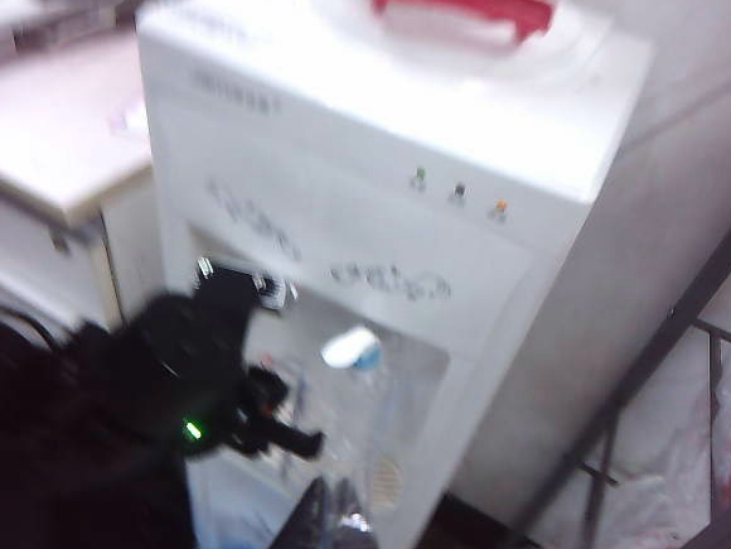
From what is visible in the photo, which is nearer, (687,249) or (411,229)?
(411,229)

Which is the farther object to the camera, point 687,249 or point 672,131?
point 687,249

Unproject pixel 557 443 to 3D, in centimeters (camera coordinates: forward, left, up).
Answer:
(83.3, -28.0, -24.6)

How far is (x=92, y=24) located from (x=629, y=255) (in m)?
0.725

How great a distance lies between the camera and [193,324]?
301mm

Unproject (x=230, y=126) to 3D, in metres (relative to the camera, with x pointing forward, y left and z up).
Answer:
(0.368, 0.086, 0.094)

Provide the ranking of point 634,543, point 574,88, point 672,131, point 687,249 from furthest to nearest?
point 634,543
point 687,249
point 672,131
point 574,88

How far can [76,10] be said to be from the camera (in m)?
0.731

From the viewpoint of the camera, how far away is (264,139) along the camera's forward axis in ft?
1.179

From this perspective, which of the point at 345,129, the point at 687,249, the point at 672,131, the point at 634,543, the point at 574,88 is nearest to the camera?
the point at 345,129

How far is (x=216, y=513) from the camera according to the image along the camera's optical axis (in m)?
0.778

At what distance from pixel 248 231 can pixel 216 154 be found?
0.059 m

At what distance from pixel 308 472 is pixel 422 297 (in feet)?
0.923

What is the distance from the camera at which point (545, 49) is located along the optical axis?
0.362 metres

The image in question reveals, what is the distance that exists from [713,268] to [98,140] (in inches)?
25.09

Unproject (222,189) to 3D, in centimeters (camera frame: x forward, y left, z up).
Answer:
(40.5, 10.0, 5.9)

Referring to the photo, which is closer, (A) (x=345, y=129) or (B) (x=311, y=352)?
(A) (x=345, y=129)

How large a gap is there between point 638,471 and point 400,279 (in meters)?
0.601

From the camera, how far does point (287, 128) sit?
13.60 inches

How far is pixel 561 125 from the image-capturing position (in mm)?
328

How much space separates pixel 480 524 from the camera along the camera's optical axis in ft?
3.442

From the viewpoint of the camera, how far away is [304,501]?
0.091m

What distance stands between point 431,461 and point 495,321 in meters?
0.176
